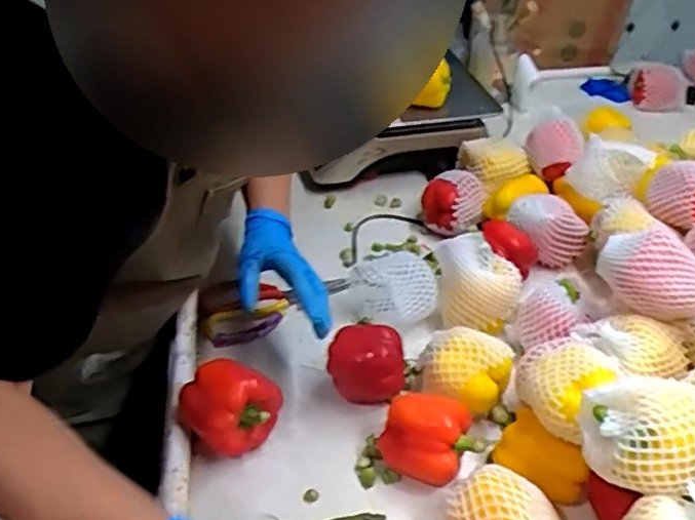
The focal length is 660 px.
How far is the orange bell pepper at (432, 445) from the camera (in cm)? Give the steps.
Opposite edges: (376, 442), (475, 442)
Physical size ≈ 10.1 cm
Size in the image = 475 - 376 = 99 px
Depth = focal length * physical size / size in the image = 660 * 10.1 / 99 = 67.3 cm
